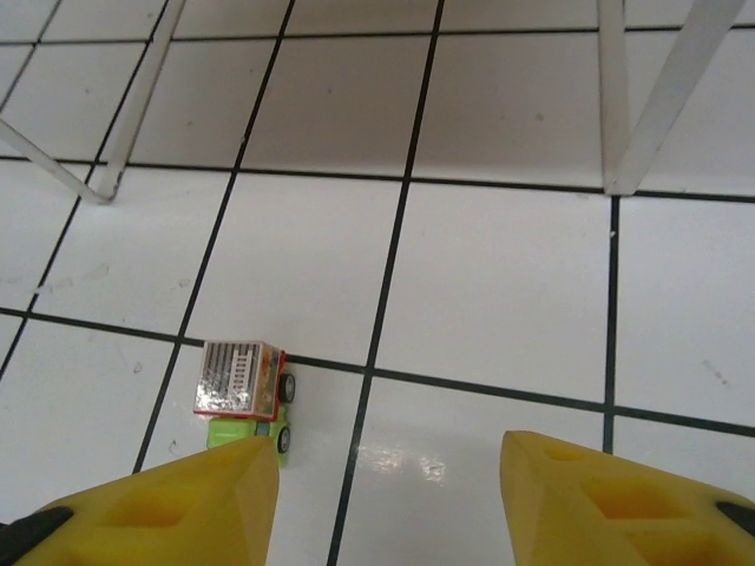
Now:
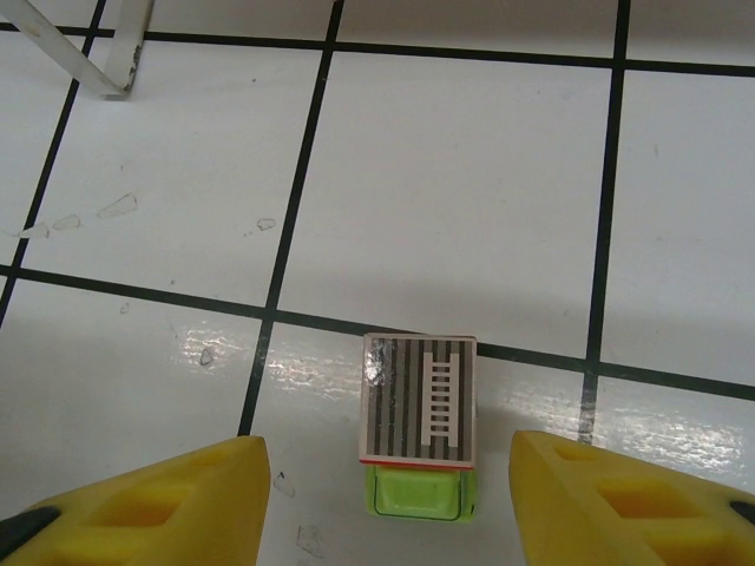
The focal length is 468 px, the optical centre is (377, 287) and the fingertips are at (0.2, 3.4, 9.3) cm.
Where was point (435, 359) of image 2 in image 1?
[239, 354]
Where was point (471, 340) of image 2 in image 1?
[259, 343]
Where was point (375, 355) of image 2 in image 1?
[208, 352]
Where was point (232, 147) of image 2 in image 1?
[170, 234]
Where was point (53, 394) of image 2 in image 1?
[40, 394]
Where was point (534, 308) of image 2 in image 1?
[338, 333]
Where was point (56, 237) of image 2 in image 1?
[55, 292]
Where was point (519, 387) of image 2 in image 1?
[324, 385]
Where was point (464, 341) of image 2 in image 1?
[256, 344]
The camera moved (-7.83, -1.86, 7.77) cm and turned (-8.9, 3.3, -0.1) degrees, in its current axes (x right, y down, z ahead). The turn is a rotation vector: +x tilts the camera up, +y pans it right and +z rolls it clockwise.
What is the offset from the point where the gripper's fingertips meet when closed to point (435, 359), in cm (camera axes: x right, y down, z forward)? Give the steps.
In image 1: (239, 354)
Lens distortion: small
Corrected for the turn = (239, 354) rotated by (8.9, -3.3, 0.1) degrees = (211, 281)
Disparity in x = 211 - 435 = -224 px
Pixels from centre = 211 - 377 = -166 px
Depth = (focal length * move right - pixels from centre * move ahead) / disparity = (468 * (-7.83) - (-166) * 7.77) / (-224) = (-3664.44 - (-1289.82)) / (-224) = -2374.62 / (-224) = 10.6 cm
Right of the camera = (x - centre x) * depth / focal length = (435 - 377) * 10.6 / 468 = 1.3 cm
Down from the camera = (y - centre y) * depth / focal length = (359 - 287) * 10.6 / 468 = 1.6 cm
Offset = (right, down, depth) - fingertips = (1.3, 1.6, 10.6) - (0.2, 3.4, 9.3) = (1.1, -1.8, 1.3) cm
Between the fingers? no
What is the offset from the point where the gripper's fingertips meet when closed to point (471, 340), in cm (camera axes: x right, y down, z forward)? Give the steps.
In image 1: (259, 343)
Lens distortion: small
Corrected for the turn = (259, 343) rotated by (8.9, -3.3, 0.1) degrees = (231, 270)
Disparity in x = 231 - 471 = -240 px
Pixels from centre = 231 - 377 = -146 px
Depth = (focal length * move right - pixels from centre * move ahead) / disparity = (468 * (-7.83) - (-146) * 7.77) / (-240) = (-3664.44 - (-1134.42)) / (-240) = -2530.02 / (-240) = 10.5 cm
Right of the camera = (x - centre x) * depth / focal length = (471 - 377) * 10.5 / 468 = 2.1 cm
Down from the camera = (y - centre y) * depth / focal length = (340 - 287) * 10.5 / 468 = 1.2 cm
Offset = (right, down, depth) - fingertips = (2.1, 1.2, 10.5) - (0.2, 3.4, 9.3) = (1.9, -2.2, 1.2) cm
Between the fingers? no
